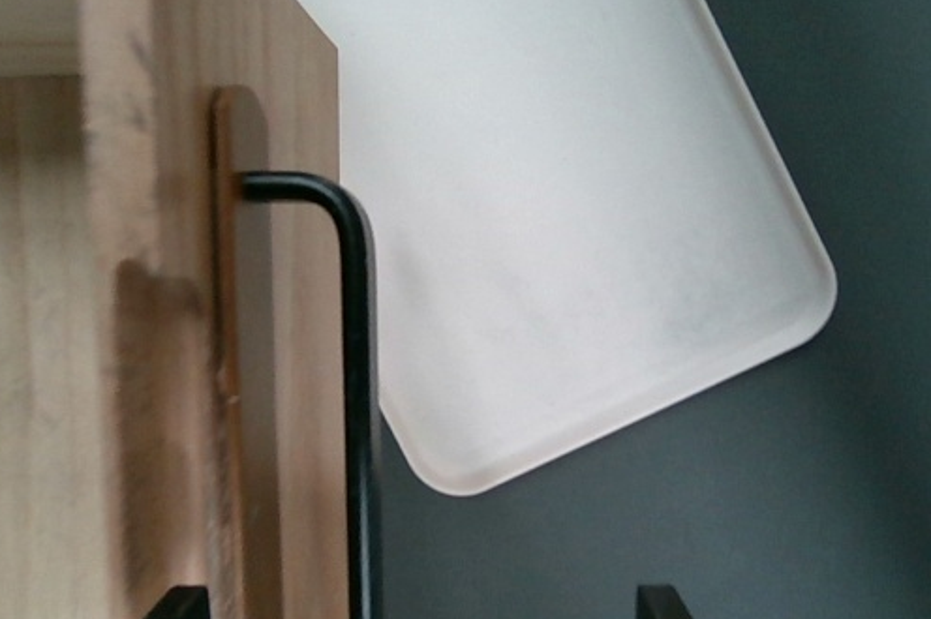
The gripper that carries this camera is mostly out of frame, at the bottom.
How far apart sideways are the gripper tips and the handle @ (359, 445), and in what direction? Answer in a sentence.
The left-right offset of the handle @ (359, 445) with respect to the end effector is 1.5 centimetres to the left.
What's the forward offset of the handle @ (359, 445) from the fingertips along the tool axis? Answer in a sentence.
Ignoring sideways offset, the handle @ (359, 445) is ahead of the fingertips along the approach axis by 2.2 centimetres.
